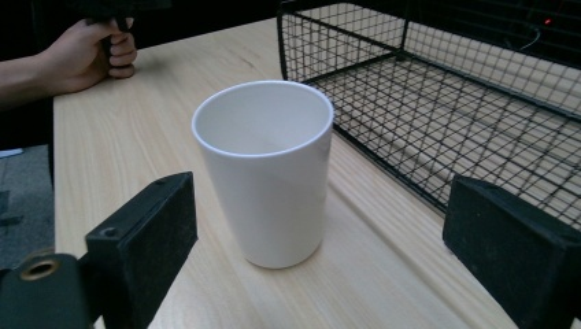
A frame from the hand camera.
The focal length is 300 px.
**Question:** From where this photo was taken, how far away is the cup @ [267, 170]? Roughly is fine.
**Answer:** ~134 millimeters

**Question:** Can you measure the cup @ [267, 170] to the point at [28, 200]? Roughly is fine.
**Answer:** ~1506 millimeters

**Question:** The point at [180, 87] to the point at [330, 277], how far? Roughly is fine.
**Answer:** ~332 millimeters

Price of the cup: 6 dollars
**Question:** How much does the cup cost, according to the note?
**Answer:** The cup costs 6 dollars.

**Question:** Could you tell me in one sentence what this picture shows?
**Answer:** A white cup stands on a light wooden table between two dark gripper fingers, with a black wire basket behind it and a person's hand gripping something dark in the background.

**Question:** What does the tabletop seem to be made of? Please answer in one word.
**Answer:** Wood

**Question:** Say the depth of the point at [200, 102]. Roughly is fine.
**Answer:** ~373 millimeters

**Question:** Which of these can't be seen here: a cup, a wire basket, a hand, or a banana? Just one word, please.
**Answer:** Banana

